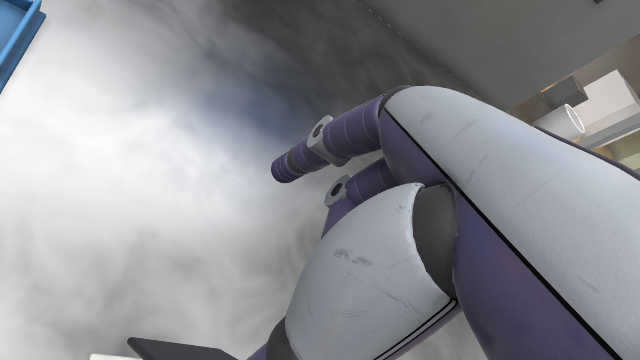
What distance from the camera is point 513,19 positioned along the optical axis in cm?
65.5

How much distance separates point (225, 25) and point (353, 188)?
298mm

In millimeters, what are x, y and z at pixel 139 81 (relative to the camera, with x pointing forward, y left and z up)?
(309, 138, 75)

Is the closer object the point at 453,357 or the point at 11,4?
the point at 11,4

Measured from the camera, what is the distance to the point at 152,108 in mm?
306

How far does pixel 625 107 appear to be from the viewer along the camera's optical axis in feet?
5.116

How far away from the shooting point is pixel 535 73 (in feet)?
2.461

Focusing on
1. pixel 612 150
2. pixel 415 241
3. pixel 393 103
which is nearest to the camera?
pixel 415 241

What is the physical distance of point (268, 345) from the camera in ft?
0.355

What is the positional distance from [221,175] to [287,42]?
21.0cm

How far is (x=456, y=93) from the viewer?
0.112m

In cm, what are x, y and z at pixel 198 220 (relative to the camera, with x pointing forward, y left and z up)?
(29.0, 8.7, -2.9)

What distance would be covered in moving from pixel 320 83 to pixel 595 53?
55.4 centimetres

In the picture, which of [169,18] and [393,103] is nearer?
[393,103]

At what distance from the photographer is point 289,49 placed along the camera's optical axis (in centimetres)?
45.5

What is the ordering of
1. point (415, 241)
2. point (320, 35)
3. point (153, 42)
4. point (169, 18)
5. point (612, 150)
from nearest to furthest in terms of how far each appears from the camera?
point (415, 241) → point (153, 42) → point (169, 18) → point (320, 35) → point (612, 150)

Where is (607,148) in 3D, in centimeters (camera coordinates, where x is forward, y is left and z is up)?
(197.6, -140.2, 15.4)

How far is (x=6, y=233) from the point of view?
215mm

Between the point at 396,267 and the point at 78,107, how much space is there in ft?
0.875

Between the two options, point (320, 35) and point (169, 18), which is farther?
point (320, 35)

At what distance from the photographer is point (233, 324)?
27.3 centimetres

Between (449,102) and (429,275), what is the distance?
0.157ft

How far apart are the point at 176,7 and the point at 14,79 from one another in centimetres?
16.2
